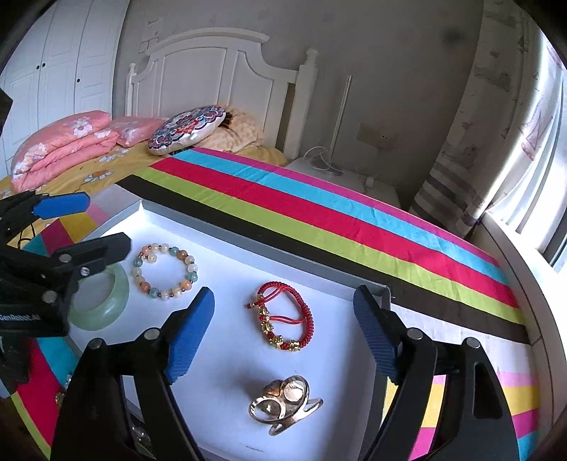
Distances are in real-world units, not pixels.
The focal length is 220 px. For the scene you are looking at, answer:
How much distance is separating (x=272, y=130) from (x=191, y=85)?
24.44 inches

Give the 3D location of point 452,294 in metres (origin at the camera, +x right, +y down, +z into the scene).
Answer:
(0.232, 0.083, 0.230)

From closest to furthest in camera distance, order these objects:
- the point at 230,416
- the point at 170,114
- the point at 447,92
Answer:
the point at 230,416, the point at 447,92, the point at 170,114

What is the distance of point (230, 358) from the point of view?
0.138 meters

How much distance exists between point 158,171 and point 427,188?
0.834m

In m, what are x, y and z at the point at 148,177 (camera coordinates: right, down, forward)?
(-0.249, -0.104, 0.335)

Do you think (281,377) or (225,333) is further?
(225,333)

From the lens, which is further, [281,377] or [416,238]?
[416,238]

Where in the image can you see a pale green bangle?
(106, 305)

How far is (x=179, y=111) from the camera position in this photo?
44.28 inches

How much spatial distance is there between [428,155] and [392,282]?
90.4 centimetres

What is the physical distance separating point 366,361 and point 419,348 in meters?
0.107

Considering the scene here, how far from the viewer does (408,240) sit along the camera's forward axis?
31.7 centimetres

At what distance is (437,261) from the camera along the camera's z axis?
28.8 centimetres

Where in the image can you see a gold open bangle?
(284, 403)

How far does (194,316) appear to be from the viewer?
0.274 feet

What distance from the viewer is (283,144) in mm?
1047

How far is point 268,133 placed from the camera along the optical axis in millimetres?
1038

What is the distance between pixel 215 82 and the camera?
0.962 metres
